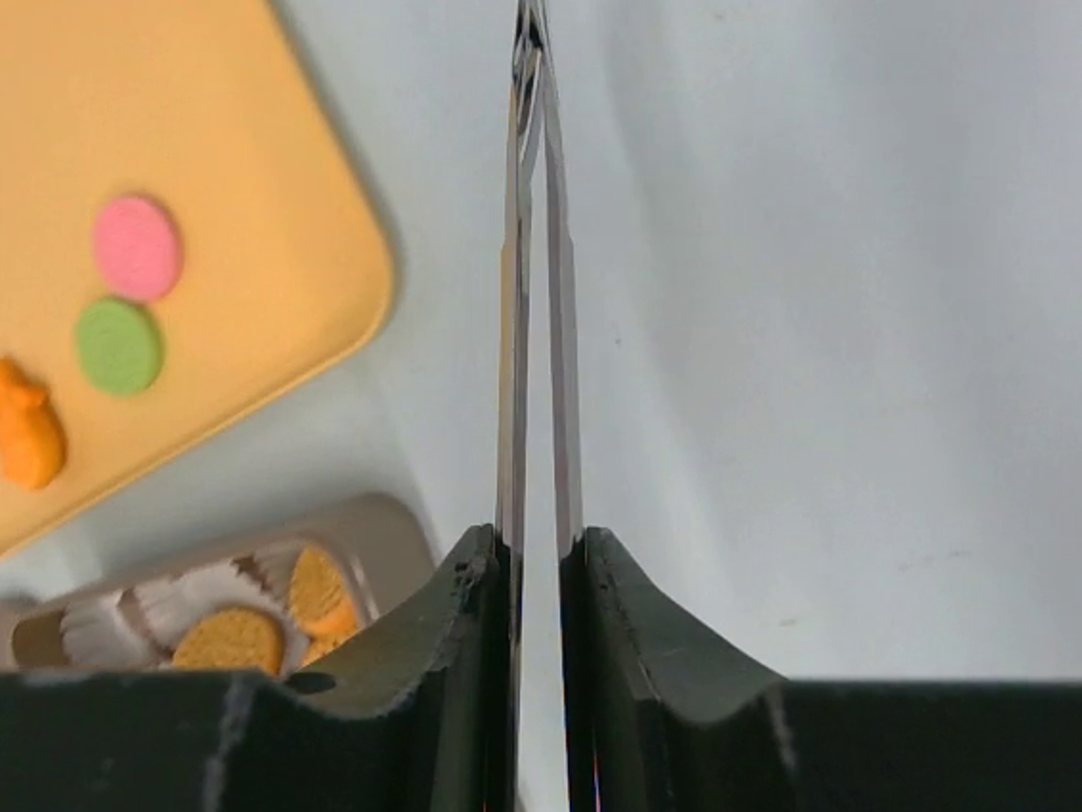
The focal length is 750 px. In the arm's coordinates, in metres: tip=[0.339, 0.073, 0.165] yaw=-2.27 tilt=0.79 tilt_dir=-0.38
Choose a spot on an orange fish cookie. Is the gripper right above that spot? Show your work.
Orange fish cookie: at (31, 446)
Going straight down, the gripper lands at: (660, 446)
Gap right in the image ≈ -0.292 m
Gap up in the image ≈ -0.006 m
Image right, in the arm's axes = (cos(yaw), sin(yaw)) = (cos(-2.27), sin(-2.27)) = (-0.644, -0.765)
Image up, in the arm's axes = (-sin(yaw), cos(yaw)) = (0.765, -0.644)
Move = gap right × image right + gap up × image up = -0.292 × (-0.644, -0.765) + (-0.006) × (0.765, -0.644) = (0.183, 0.227) m
Target = tip + move = (0.339, 0.073) + (0.183, 0.227) = (0.522, 0.300) m
Length of the move = √(0.183² + 0.227²) = 0.292 m
Lined up (within 0.02 m)? 0.292 ≥ 0.02, so no
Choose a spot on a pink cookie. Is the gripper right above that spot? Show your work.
Pink cookie: at (138, 245)
Going straight down, the gripper lands at: (660, 446)
Gap right in the image ≈ -0.224 m
Gap up in the image ≈ 0.083 m
Image right, in the arm's axes = (cos(yaw), sin(yaw)) = (cos(-2.27), sin(-2.27)) = (-0.644, -0.765)
Image up, in the arm's axes = (-sin(yaw), cos(yaw)) = (0.765, -0.644)
Move = gap right × image right + gap up × image up = -0.224 × (-0.644, -0.765) + 0.083 × (0.765, -0.644) = (0.208, 0.118) m
Target = tip + move = (0.339, 0.073) + (0.208, 0.118) = (0.547, 0.191) m
Length of the move = √(0.208² + 0.118²) = 0.239 m
Lined up (within 0.02 m)? 0.239 ≥ 0.02, so no
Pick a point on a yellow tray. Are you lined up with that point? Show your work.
Yellow tray: at (69, 98)
Going straight down, the gripper lands at: (660, 446)
Gap right in the image ≈ -0.257 m
Gap up in the image ≈ 0.147 m
Image right, in the arm's axes = (cos(yaw), sin(yaw)) = (cos(-2.27), sin(-2.27)) = (-0.644, -0.765)
Image up, in the arm's axes = (-sin(yaw), cos(yaw)) = (0.765, -0.644)
Move = gap right × image right + gap up × image up = -0.257 × (-0.644, -0.765) + 0.147 × (0.765, -0.644) = (0.278, 0.102) m
Target = tip + move = (0.339, 0.073) + (0.278, 0.102) = (0.617, 0.175) m
Length of the move = √(0.278² + 0.102²) = 0.296 m
Lined up (within 0.02 m)? 0.296 ≥ 0.02, so no
